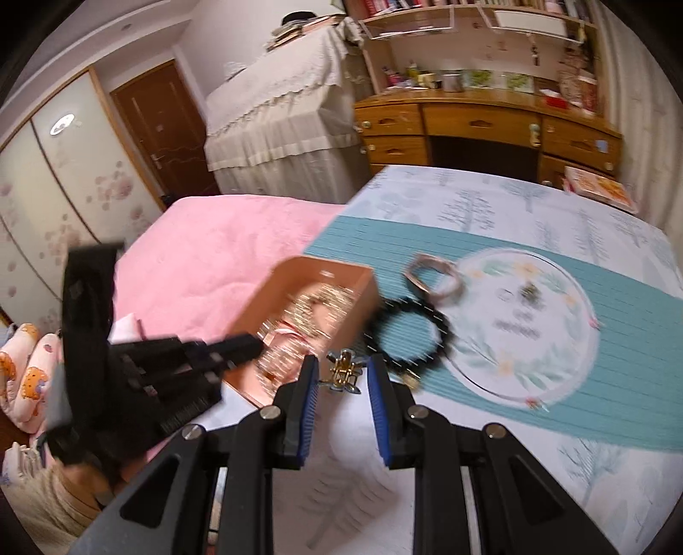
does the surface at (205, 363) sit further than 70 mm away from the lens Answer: Yes
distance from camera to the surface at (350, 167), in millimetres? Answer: Roughly 1257 mm
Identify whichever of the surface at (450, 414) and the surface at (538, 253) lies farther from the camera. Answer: The surface at (538, 253)
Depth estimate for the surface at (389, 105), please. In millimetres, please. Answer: Roughly 896 mm
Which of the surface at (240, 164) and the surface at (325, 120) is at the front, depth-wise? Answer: The surface at (325, 120)
